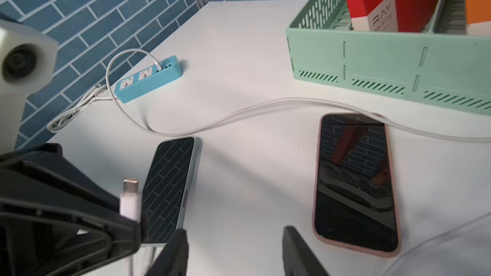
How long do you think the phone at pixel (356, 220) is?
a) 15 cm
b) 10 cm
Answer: a
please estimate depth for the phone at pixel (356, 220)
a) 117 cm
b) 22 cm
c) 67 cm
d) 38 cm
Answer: b
